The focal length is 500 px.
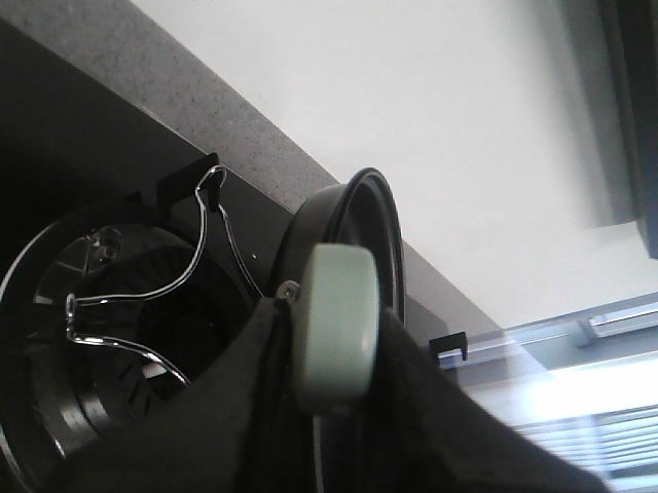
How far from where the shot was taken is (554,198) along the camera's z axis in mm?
692

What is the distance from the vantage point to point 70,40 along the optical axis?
327 millimetres

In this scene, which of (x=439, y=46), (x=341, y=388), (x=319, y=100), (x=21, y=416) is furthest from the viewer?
(x=319, y=100)

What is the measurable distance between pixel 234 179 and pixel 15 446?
0.266m

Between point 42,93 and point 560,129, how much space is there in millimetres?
503

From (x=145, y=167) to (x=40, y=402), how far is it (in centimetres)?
16.9

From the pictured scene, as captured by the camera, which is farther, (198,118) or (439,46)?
(439,46)

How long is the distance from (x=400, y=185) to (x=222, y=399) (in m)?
0.578

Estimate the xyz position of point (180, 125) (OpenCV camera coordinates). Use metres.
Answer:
(-0.117, -0.076, 0.396)

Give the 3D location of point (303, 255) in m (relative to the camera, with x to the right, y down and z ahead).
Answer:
(-0.009, 0.011, 0.180)

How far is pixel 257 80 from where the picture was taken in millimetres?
470

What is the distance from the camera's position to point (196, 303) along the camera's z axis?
29.0cm

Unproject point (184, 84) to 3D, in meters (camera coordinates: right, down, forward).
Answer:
(-0.120, -0.115, 0.420)

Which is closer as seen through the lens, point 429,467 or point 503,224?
point 429,467

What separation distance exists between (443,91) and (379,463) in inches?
17.98

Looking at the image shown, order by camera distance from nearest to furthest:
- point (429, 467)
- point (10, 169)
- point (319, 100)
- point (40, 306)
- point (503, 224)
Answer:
point (429, 467) → point (40, 306) → point (10, 169) → point (319, 100) → point (503, 224)

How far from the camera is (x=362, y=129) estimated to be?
54.0 cm

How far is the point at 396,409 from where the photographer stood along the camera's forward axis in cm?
8.2

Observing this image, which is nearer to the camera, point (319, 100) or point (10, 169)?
point (10, 169)

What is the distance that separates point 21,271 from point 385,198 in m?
0.177

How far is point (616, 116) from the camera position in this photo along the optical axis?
552 mm

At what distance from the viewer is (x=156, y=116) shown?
0.372 m

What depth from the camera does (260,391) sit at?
3.15 inches
